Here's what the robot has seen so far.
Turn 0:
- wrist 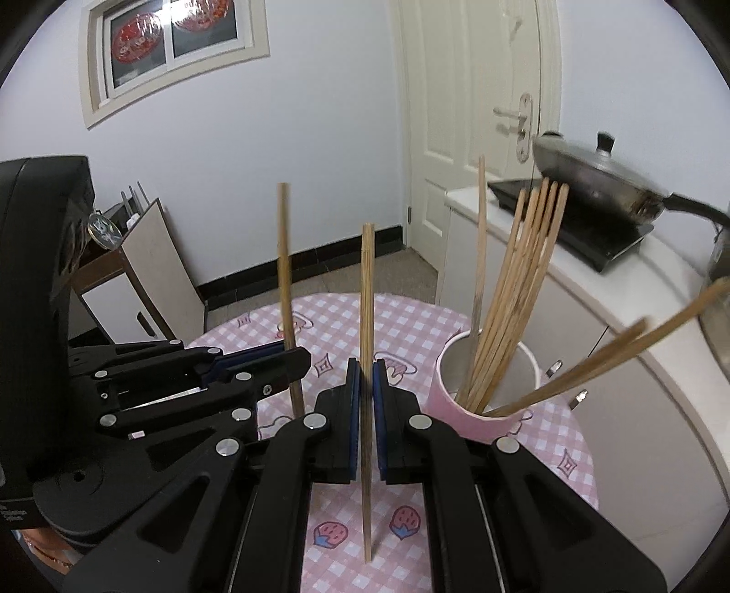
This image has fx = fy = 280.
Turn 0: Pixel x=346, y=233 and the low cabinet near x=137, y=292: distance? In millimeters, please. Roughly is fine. approx. 1253 mm
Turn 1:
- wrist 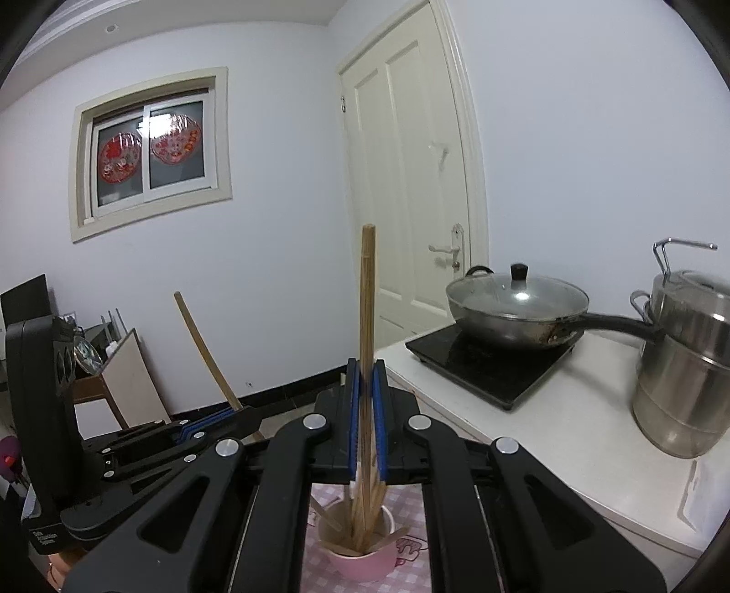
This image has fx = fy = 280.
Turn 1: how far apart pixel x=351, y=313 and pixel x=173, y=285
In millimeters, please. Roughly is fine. approx. 1116 mm
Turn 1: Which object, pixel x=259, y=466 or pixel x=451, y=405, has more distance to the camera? pixel x=451, y=405
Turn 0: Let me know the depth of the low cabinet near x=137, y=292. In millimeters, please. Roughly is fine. approx. 785 mm
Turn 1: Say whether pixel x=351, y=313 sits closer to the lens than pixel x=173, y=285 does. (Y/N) N
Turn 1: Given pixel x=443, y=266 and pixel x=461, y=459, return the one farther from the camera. pixel x=443, y=266
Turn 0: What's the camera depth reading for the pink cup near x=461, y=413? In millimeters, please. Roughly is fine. approx. 163 mm
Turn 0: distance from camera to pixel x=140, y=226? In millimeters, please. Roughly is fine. approx. 859 mm
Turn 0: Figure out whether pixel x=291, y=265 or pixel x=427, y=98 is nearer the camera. pixel x=427, y=98
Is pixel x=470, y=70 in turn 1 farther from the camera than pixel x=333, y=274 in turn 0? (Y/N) N
